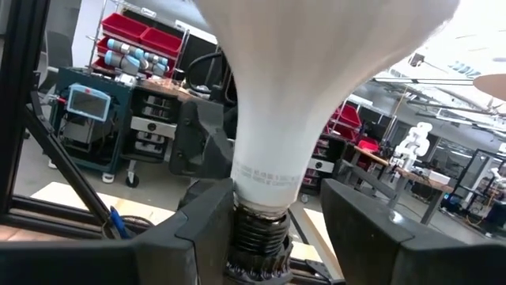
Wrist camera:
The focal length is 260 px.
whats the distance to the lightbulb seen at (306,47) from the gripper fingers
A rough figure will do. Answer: 0.06 m.
